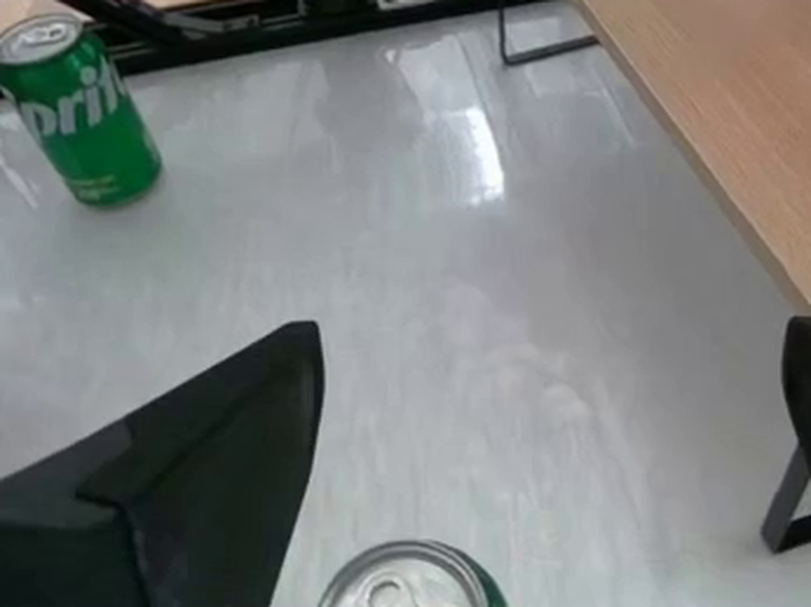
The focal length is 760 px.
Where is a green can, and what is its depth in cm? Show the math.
Location: (57, 76)
Endpoints: (26, 21), (127, 201)
Span in the image = sqrt((127 - 26)^2 + (201 - 21)^2) = 206 px
Real span: about 13.0 cm
Distance = focal length * real span / span in the image = 760 * 13.0 / 206 = 48.0 cm
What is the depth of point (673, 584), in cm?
34.0
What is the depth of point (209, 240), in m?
0.51
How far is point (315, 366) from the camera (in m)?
0.10
